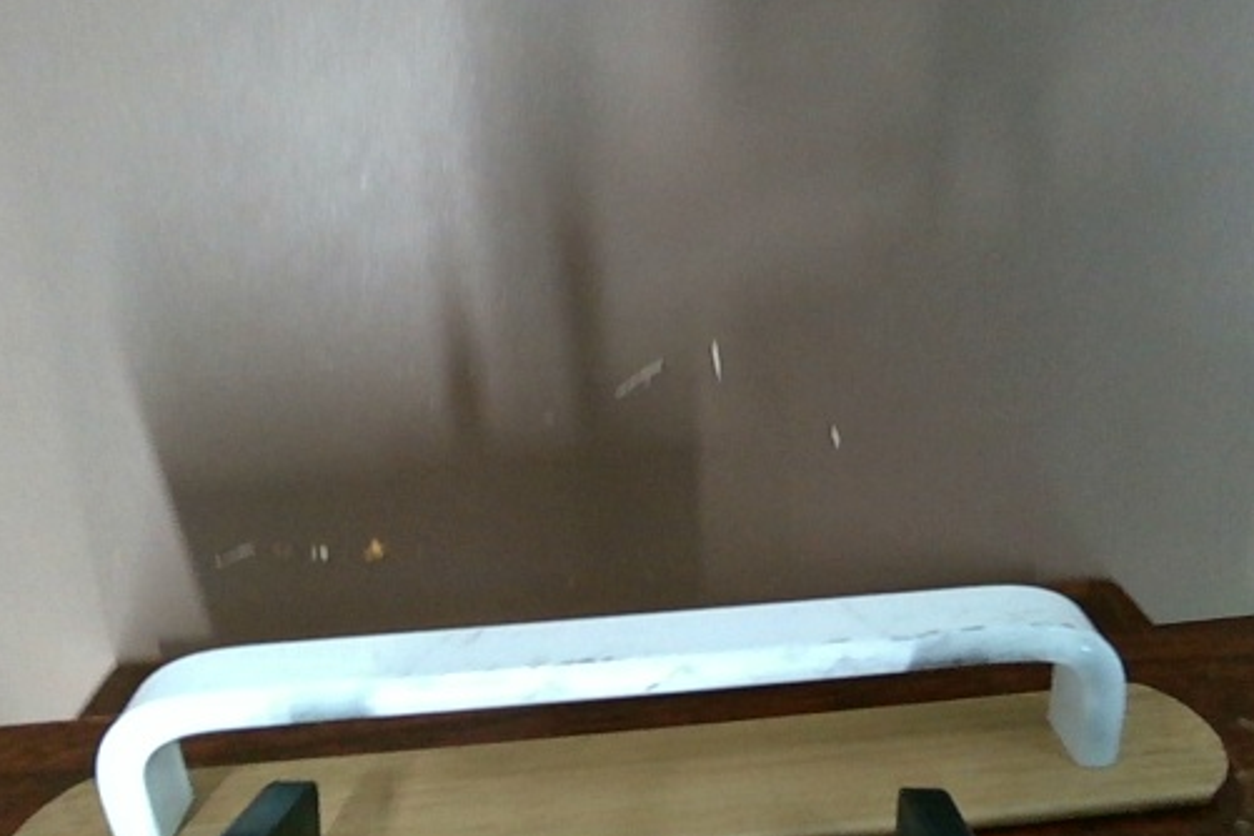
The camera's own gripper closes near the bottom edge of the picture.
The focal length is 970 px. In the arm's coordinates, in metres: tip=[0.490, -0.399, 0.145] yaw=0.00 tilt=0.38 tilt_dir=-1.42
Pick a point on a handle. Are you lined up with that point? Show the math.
Handle: at (614, 654)
Where the gripper would land: (607, 810)
Error right in the picture ≈ 0.003 m
Error up in the picture ≈ 0.021 m
Picture right, in the arm's axes = (cos(yaw), sin(yaw)) = (cos(0.00), sin(0.00)) = (1.000, 0.000)
Picture up, in the arm's axes = (-sin(yaw), cos(yaw)) = (0.000, 1.000)
Move = error right * picture right + error up * picture up = 0.003 * (1.000, 0.000) + 0.021 * (0.000, 1.000) = (0.003, 0.021) m
Goal = tip + move = (0.490, -0.399) + (0.003, 0.021) = (0.493, -0.378) m
Length of the move = sqrt(0.003^2 + 0.021^2) = 0.021 m
Lined up (within 0.02 m)? 0.021 >= 0.02, so no
